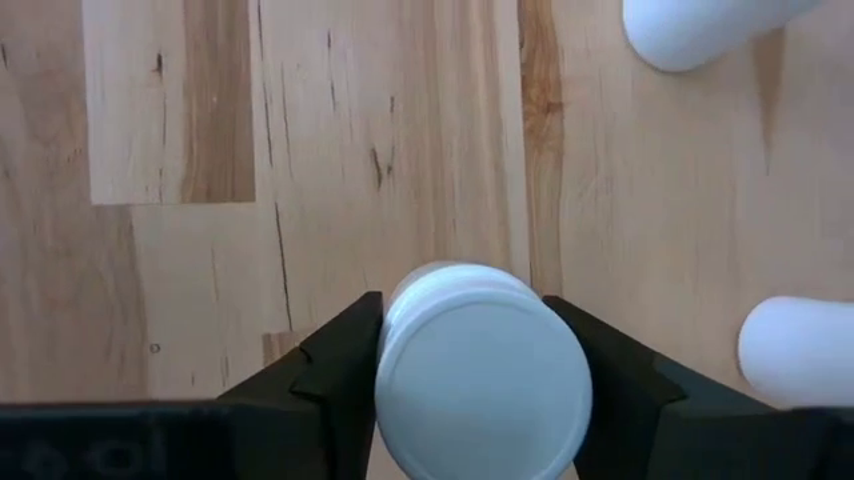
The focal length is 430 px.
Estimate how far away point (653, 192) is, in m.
0.17
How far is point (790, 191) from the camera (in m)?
0.18
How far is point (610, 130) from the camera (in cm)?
16.2
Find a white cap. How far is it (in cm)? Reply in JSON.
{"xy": [485, 391], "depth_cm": 6.9}
